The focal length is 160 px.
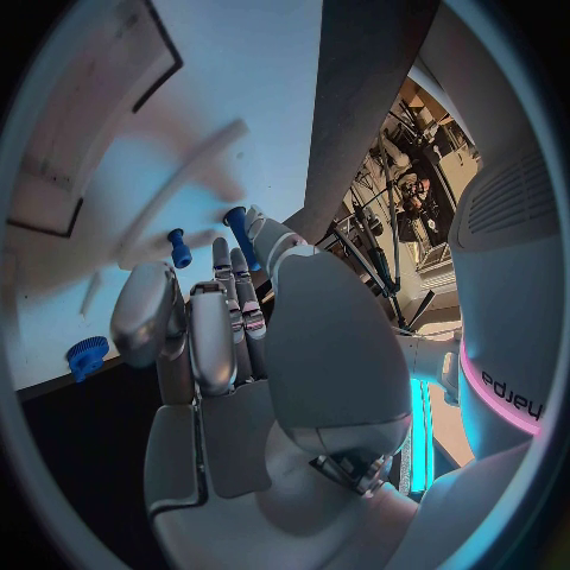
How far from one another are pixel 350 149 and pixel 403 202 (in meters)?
2.908

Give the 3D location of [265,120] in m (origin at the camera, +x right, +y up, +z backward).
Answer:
(-0.009, 0.078, -0.076)

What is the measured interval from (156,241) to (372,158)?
9.375 feet

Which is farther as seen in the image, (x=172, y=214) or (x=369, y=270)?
(x=369, y=270)

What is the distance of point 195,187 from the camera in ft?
0.264

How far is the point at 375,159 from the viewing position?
191.9cm

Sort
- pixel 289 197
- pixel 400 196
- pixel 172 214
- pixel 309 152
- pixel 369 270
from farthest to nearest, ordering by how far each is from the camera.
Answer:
pixel 400 196
pixel 369 270
pixel 289 197
pixel 309 152
pixel 172 214

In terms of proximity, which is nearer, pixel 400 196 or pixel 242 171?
pixel 242 171

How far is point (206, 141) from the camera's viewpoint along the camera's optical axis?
2.55 inches

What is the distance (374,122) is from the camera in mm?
132

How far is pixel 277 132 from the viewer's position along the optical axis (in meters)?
0.089

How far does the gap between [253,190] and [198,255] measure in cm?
7.5

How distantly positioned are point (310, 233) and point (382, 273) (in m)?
0.421

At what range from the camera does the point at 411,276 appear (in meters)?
2.497

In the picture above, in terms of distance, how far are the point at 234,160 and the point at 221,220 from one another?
0.161 ft

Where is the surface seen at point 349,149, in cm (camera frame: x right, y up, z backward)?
(8.7, 13.6, -16.1)

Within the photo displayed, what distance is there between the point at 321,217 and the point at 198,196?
0.317 m

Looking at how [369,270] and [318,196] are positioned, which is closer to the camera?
[318,196]

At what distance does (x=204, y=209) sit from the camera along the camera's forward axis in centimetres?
10.2

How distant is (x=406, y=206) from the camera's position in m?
2.041

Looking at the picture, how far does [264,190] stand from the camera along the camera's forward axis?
13.6cm

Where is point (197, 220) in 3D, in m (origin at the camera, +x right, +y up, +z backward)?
(-0.061, 0.038, -0.105)

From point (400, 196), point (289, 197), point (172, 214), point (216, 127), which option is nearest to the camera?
point (216, 127)
